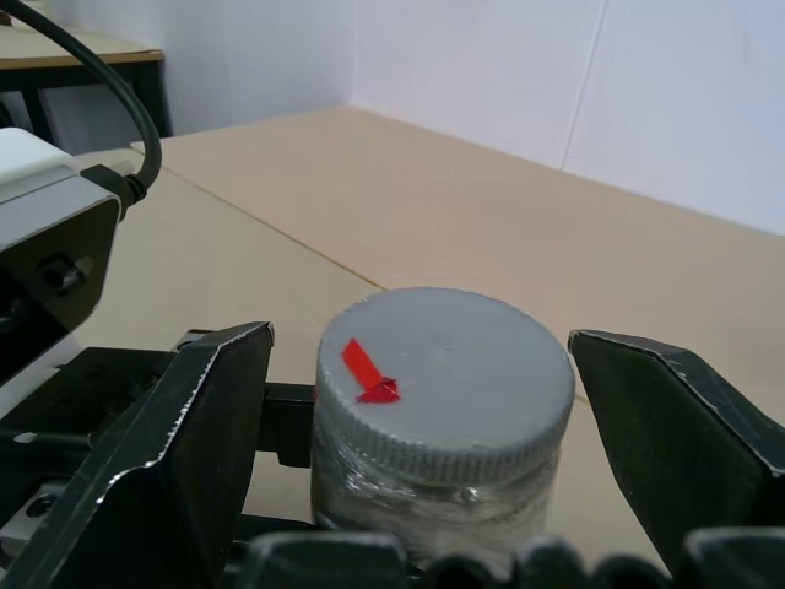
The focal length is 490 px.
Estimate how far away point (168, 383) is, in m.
0.067
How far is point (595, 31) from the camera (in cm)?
55.0
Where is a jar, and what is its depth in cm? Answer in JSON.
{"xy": [443, 463], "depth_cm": 7.2}
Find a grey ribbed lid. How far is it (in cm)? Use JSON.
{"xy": [486, 379], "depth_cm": 8.3}
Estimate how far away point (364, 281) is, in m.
0.378
